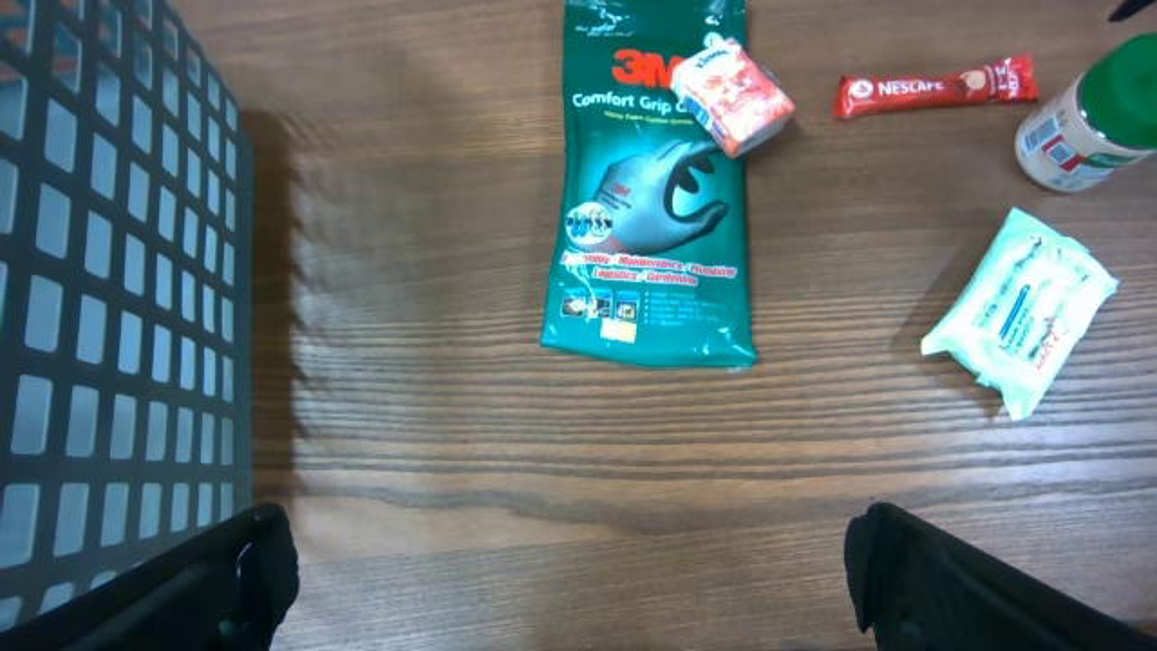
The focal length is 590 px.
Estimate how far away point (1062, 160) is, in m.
0.381
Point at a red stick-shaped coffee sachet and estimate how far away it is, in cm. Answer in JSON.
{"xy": [998, 82], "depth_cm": 43.2}
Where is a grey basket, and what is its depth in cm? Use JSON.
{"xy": [127, 152], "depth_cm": 26.4}
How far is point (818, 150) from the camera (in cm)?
43.0
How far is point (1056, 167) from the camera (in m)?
0.388
